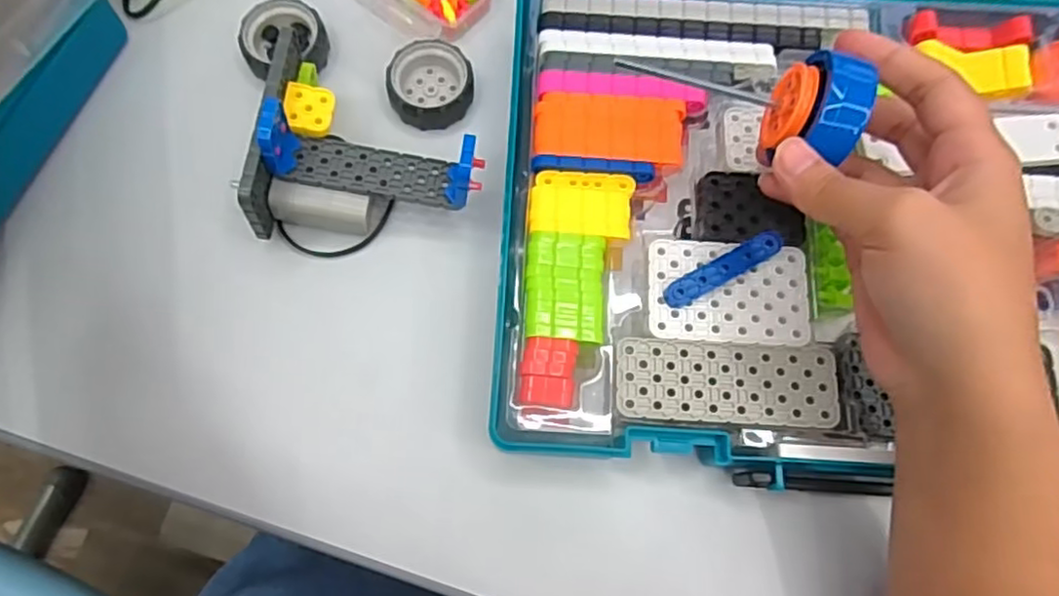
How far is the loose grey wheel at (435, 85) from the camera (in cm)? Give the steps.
Edges: (429, 39), (429, 131)
Physical size ≈ 5.2 cm
Size in the image = 131 - 39 = 92 px
Focal length ≈ 640 px
Depth = focal length * physical size / size in the image = 640 * 5.2 / 92 = 36.2 cm
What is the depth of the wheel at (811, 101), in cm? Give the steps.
Edges: (765, 108), (873, 108)
Physical size ≈ 4.5 cm
Size in the image = 873 - 765 = 108 px
Depth = focal length * physical size / size in the image = 640 * 4.5 / 108 = 26.7 cm
